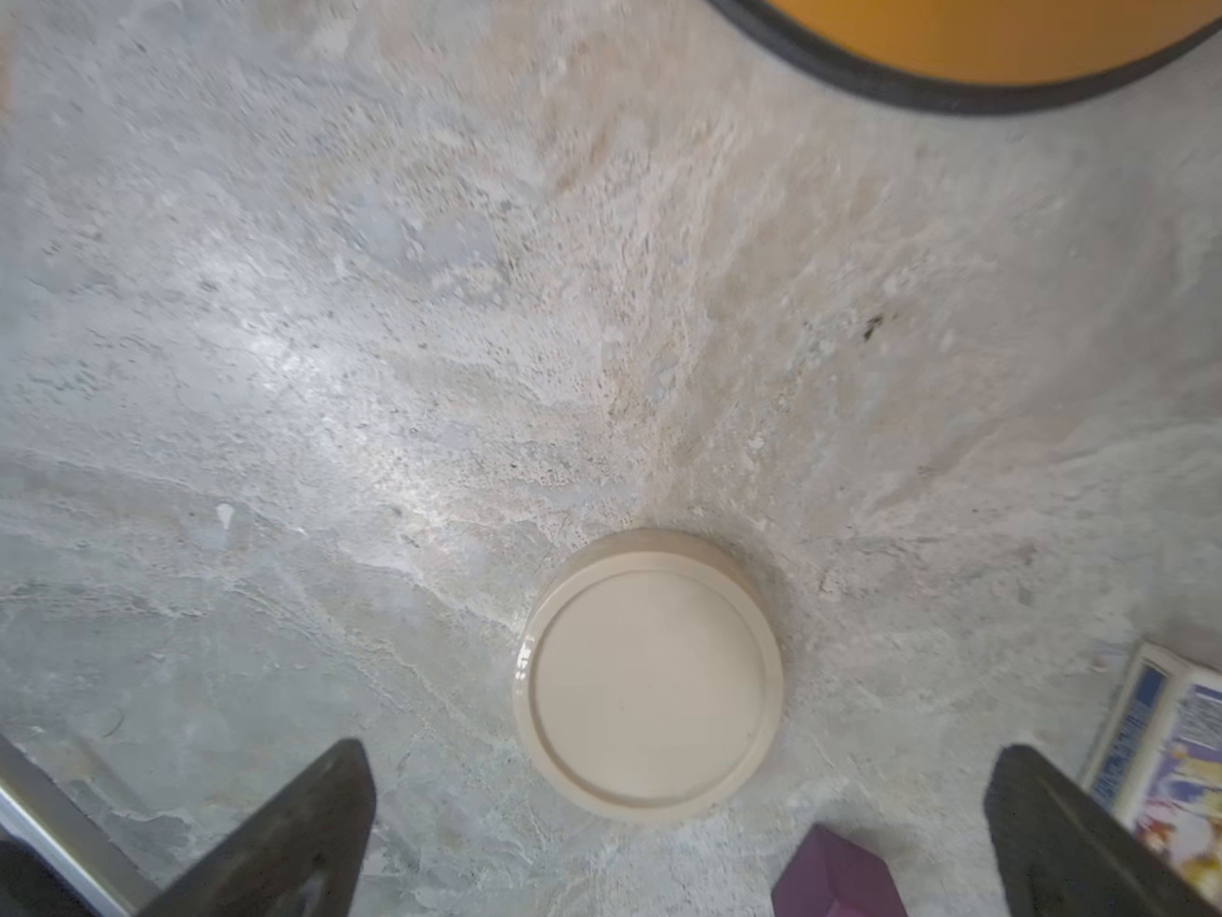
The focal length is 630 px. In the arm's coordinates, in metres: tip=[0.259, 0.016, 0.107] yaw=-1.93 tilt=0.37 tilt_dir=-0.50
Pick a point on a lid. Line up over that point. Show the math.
Lid: at (647, 664)
Spot straight below the gripper: (667, 561)
Gap right in the picture ≈ -0.006 m
Gap up in the picture ≈ -0.031 m
Picture right, in the arm's axes = (cos(yaw), sin(yaw)) = (cos(-1.93), sin(-1.93)) = (-0.352, -0.936)
Picture up, in the arm's axes = (-sin(yaw), cos(yaw)) = (0.936, -0.352)
Move = gap right · picture right + gap up · picture up = -0.006 · (-0.352, -0.936) + (-0.031) · (0.936, -0.352) = (-0.027, 0.017) m
Target = tip + move = (0.259, 0.016) + (-0.027, 0.017) = (0.232, 0.033) m
Distance to move = √((-0.027)² + 0.017²) = 0.032 m
Lined up before moving (within 0.02 m)? 0.032 ≥ 0.02, so no
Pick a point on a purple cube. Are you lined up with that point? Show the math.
Purple cube: at (833, 893)
Spot straight below the gripper: (667, 561)
Gap right in the picture ≈ 0.049 m
Gap up in the picture ≈ -0.092 m
Picture right, in the arm's axes = (cos(yaw), sin(yaw)) = (cos(-1.93), sin(-1.93)) = (-0.352, -0.936)
Picture up, in the arm's axes = (-sin(yaw), cos(yaw)) = (0.936, -0.352)
Move = gap right · picture right + gap up · picture up = 0.049 · (-0.352, -0.936) + (-0.092) · (0.936, -0.352) = (-0.103, -0.013) m
Target = tip + move = (0.259, 0.016) + (-0.103, -0.013) = (0.156, 0.003) m
Distance to move = √((-0.103)² + (-0.013)²) = 0.104 m
Lined up (within 0.02 m)? 0.104 ≥ 0.02, so no
